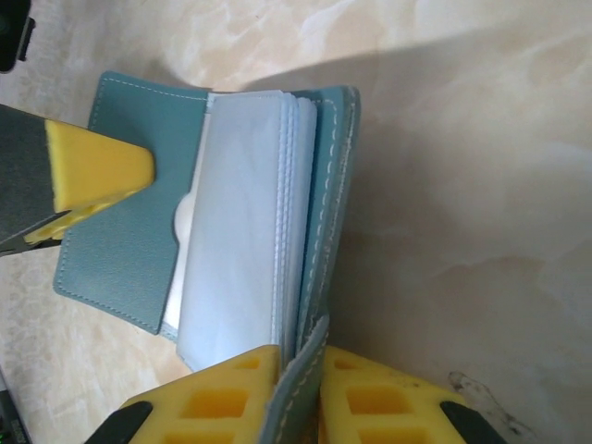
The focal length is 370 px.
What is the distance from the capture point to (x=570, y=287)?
6.4 cm

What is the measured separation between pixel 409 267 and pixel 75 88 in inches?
11.26

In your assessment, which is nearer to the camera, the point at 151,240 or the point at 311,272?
the point at 311,272

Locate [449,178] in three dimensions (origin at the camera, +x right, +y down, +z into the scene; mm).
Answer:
(33, -10, 79)

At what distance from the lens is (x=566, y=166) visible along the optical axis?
2.55 inches

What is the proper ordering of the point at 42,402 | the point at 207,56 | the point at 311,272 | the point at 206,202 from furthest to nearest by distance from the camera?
1. the point at 42,402
2. the point at 207,56
3. the point at 206,202
4. the point at 311,272

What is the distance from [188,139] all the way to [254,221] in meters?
0.068

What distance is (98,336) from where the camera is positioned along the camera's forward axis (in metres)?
0.226

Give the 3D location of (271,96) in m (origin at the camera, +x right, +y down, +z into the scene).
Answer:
(-0.006, -0.032, 0.091)

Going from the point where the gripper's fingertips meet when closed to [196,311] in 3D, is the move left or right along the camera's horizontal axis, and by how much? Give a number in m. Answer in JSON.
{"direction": "left", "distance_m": 0.034}

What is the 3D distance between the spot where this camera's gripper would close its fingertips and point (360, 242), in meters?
0.035

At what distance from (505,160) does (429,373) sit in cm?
4.9

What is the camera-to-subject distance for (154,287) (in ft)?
0.502

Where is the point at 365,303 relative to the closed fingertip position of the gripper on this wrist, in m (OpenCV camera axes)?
(0.017, -0.015, 0.000)

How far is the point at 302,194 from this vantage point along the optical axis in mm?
85

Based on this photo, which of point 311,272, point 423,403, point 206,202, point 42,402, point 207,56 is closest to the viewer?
point 423,403

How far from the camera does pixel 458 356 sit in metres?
0.077

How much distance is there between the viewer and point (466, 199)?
77 mm

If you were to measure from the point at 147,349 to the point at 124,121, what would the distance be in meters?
0.109

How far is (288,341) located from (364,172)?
0.046 meters

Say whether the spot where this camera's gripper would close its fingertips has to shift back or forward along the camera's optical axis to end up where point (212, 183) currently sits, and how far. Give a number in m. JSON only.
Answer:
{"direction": "forward", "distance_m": 0.022}

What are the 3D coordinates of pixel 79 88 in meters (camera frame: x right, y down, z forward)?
(-0.158, -0.100, 0.262)

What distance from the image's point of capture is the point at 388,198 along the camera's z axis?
0.294 ft

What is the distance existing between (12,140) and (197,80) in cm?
7.1

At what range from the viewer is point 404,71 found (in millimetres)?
87

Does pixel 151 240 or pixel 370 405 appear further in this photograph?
pixel 151 240
